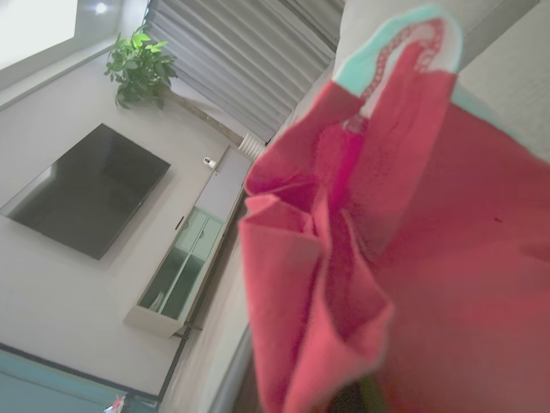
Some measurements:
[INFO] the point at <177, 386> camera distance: 1.84 m.
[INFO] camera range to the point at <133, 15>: 3.60 m.
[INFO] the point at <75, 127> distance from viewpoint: 2.78 m.
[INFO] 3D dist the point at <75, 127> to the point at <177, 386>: 2.46 m.
